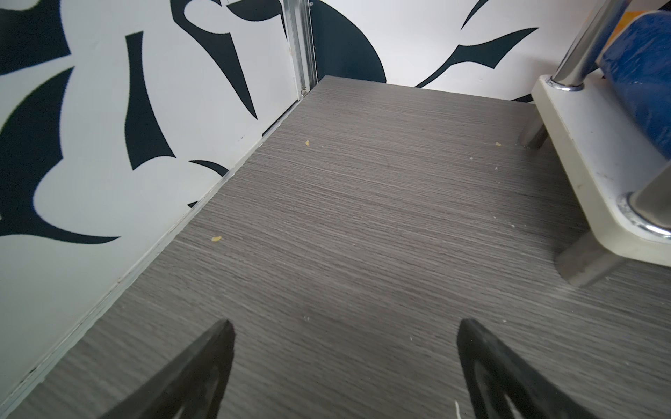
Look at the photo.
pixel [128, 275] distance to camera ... 24.9 centimeters
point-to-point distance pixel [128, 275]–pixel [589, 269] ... 40.7 centimeters
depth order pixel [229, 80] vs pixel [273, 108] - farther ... Pixel [273, 108]
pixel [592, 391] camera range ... 13.3 centimeters
